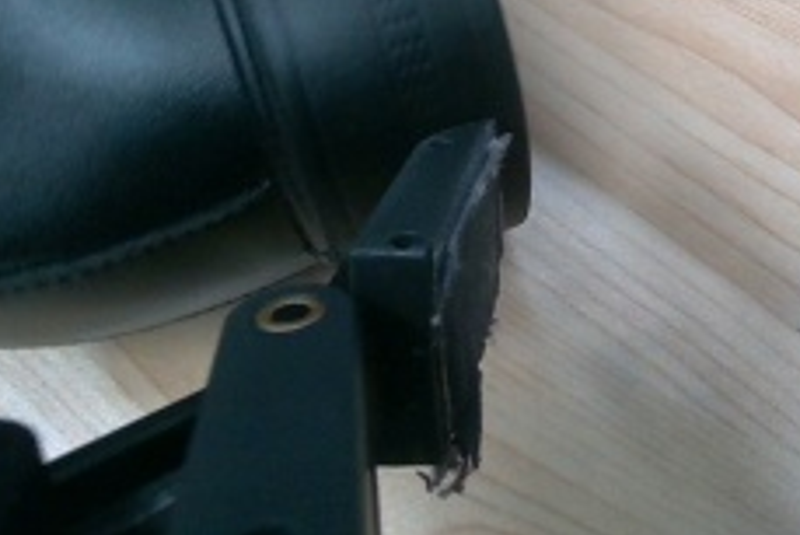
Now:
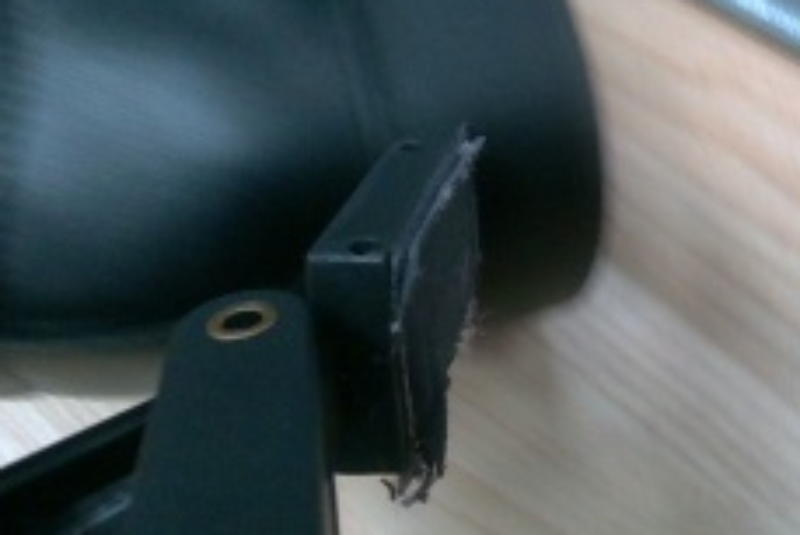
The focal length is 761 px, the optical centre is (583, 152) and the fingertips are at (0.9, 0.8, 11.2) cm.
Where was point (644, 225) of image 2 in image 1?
[615, 136]
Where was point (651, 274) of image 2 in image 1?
[620, 183]
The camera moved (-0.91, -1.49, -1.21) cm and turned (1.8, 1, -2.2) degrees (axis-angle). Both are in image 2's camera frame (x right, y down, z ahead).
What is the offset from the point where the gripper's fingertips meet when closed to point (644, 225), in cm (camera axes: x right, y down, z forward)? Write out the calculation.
Same point in image 1: (615, 136)
Lens distortion: small
Without the rotation = (615, 136) rotated by (-1.8, -1, 2.2) degrees = (602, 161)
Shift in y = 161 - 225 = -64 px
Pixels from centre = 161 - 152 = 9 px
Depth = (focal length * move down - pixels from centre * move ahead) / shift = (761 * (-1.49) - 9 * (-1.21)) / (-64) = (-1133.89 - (-10.89)) / (-64) = -1123 / (-64) = 17.5 cm
Right of the camera = (x - centre x) * depth / focal length = (644 - 583) * 17.5 / 761 = 1.4 cm
Down from the camera = (y - centre y) * depth / focal length = (225 - 152) * 17.5 / 761 = 1.7 cm
From the fingertips = (right, down, depth) - fingertips = (1.4, 1.7, 17.5) - (0.9, 0.8, 11.2) = (0.5, 0.9, 6.3) cm
Between the fingers? no
